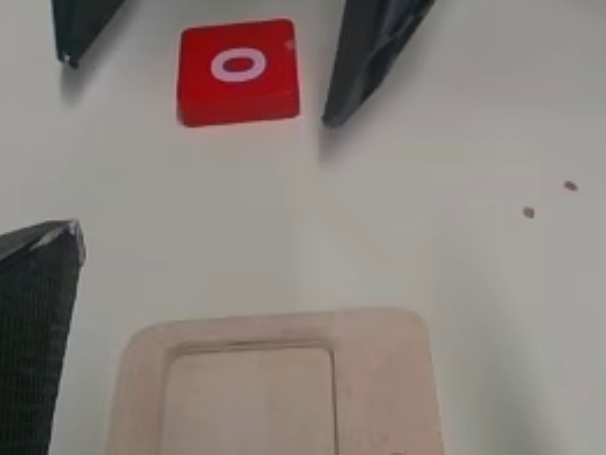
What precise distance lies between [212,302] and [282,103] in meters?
0.06

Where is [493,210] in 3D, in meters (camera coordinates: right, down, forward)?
(0.043, -0.004, 0.206)

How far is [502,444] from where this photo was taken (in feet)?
0.56

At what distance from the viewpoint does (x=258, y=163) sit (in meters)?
0.22

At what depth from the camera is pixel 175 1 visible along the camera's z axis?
0.890 ft

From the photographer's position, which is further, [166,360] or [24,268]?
[166,360]

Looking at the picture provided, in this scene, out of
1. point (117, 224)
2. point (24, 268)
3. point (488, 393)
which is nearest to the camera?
point (24, 268)

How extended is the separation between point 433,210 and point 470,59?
0.177 feet

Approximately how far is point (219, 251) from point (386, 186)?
0.137 feet

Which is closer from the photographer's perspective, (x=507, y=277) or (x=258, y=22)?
(x=507, y=277)

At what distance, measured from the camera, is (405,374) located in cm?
17.5

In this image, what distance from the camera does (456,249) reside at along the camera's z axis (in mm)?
200

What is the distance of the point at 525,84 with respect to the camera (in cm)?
23.2

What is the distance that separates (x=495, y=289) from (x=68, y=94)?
0.420 feet

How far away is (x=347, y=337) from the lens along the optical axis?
0.18m

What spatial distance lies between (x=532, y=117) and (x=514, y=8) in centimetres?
4.5

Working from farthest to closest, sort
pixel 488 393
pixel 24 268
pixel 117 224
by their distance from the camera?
pixel 117 224, pixel 488 393, pixel 24 268

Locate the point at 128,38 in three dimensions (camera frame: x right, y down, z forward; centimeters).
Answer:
(-5.0, -5.4, 26.2)

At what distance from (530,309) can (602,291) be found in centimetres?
1.6

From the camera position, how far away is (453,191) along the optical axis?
211 millimetres

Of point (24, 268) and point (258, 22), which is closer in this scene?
point (24, 268)

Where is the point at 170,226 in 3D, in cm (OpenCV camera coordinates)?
(-3.1, 0.0, 21.3)

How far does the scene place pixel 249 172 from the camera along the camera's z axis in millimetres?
222
